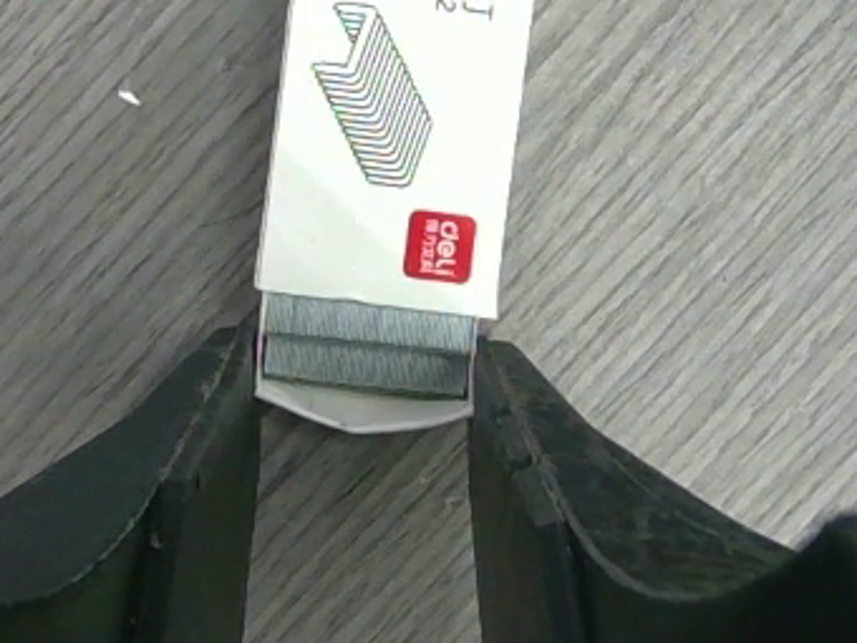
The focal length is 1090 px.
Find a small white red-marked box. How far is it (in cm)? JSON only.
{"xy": [399, 89], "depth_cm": 13.6}
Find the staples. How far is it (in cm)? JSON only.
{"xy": [366, 354], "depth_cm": 13.6}
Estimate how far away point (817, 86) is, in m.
0.156
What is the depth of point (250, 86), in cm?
15.1
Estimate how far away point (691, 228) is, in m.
0.156
